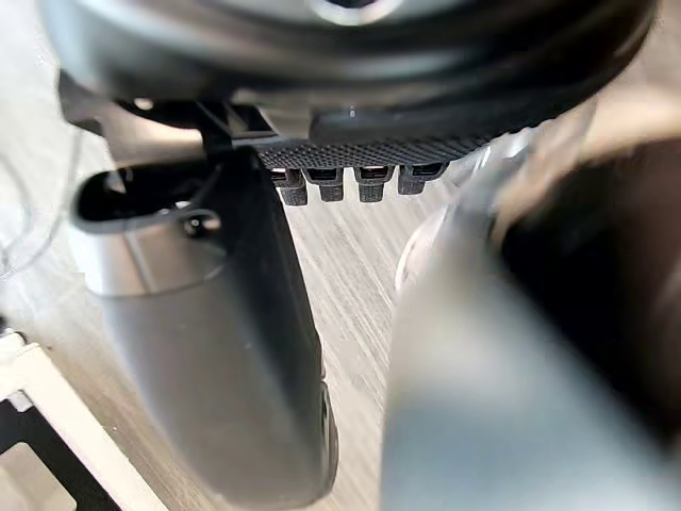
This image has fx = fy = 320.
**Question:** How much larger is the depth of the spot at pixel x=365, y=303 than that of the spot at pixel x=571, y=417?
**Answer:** It's 0.625 m farther away.

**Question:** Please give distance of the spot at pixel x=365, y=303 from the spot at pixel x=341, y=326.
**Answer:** The distance is about 0.087 m.

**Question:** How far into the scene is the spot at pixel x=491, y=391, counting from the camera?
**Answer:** Somewhere near 0.114 m.

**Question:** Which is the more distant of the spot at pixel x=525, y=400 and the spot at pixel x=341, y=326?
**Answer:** That's the spot at pixel x=341, y=326.

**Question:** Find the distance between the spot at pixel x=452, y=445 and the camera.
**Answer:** 0.107 m, roughly.

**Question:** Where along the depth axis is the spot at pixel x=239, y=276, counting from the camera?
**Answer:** That's 0.051 m.

